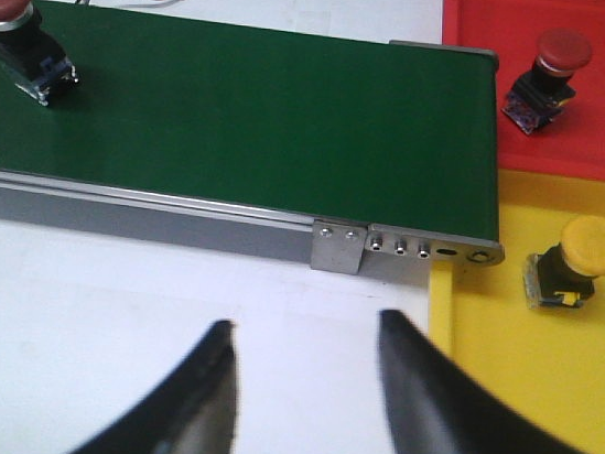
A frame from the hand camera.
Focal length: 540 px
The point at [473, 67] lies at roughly 378 mm from the camera.
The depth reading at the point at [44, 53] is 334 mm.
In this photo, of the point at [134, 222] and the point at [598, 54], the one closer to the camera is the point at [134, 222].
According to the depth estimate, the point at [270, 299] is 374 mm from the camera.
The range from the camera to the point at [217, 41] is 390 mm.
